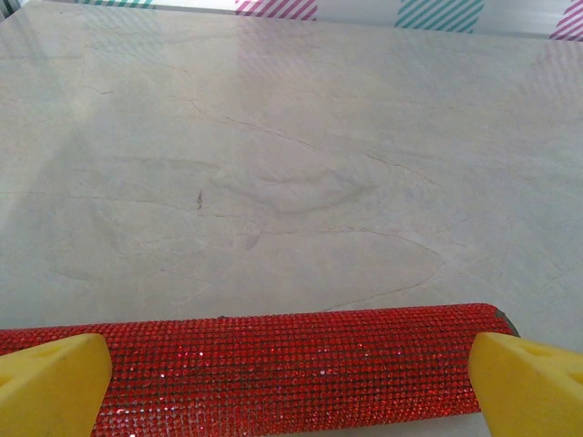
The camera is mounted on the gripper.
What depth would a depth sensor at the camera report for pixel (482,123) (centimetres)?
27 cm
How far from the camera would you say the red sparkly cylinder at (291,364) is (centimetres)?
11 cm
Tell me if pixel (160,169) is farther away than pixel (271,285). (Y/N)
Y
What depth would a depth sensor at the camera report for pixel (449,90) (centimetres)?
30 cm
